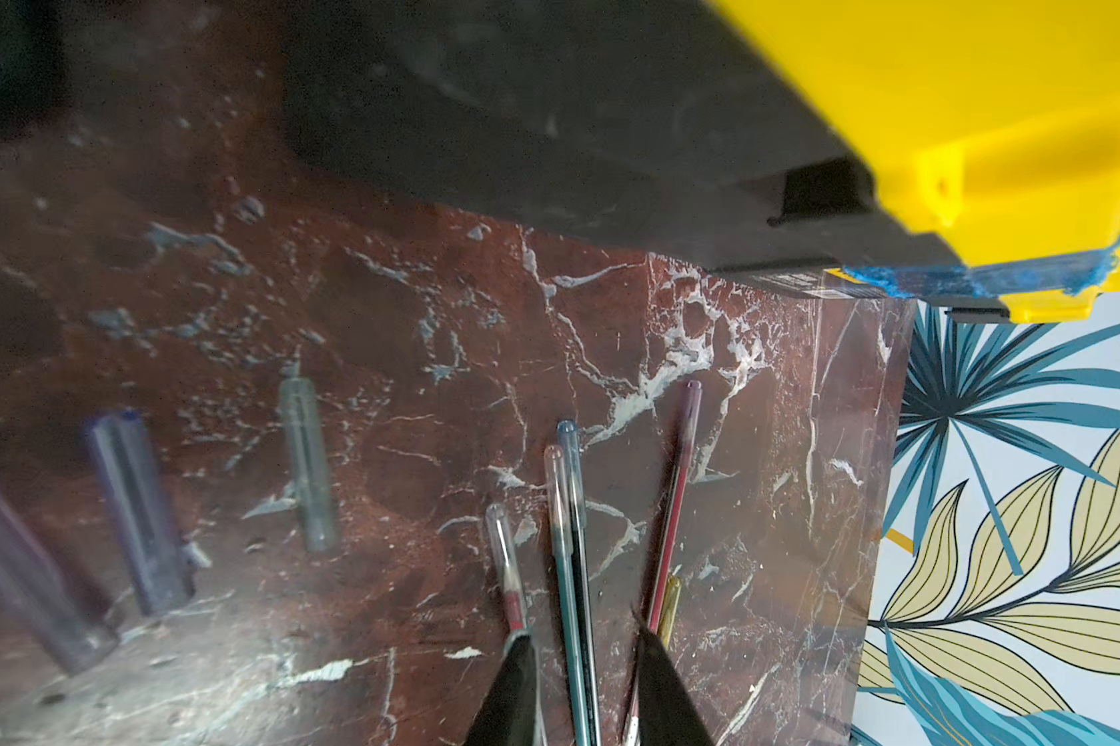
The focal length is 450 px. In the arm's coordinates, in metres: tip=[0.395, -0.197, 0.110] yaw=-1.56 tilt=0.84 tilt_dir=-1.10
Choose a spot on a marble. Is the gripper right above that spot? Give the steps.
Marble: pixel (166, 265)
Where the gripper would land: (405, 527)
Error right in the image ≈ -0.054 m
Error up in the image ≈ 0.080 m
Image right, in the arm's axes = (cos(yaw), sin(yaw)) = (cos(-1.56), sin(-1.56)) = (0.011, -1.000)
Image up, in the arm's axes = (-sin(yaw), cos(yaw)) = (1.000, 0.011)
Move = error right × image right + error up × image up = -0.054 × (0.011, -1.000) + 0.080 × (1.000, 0.011) = (0.079, 0.055) m
New position = tip + move = (0.395, -0.197) + (0.079, 0.055) = (0.474, -0.142) m
Distance to move = √(0.079² + 0.055²) = 0.096 m
Lined up (within 0.02 m)? 0.096 ≥ 0.02, so no
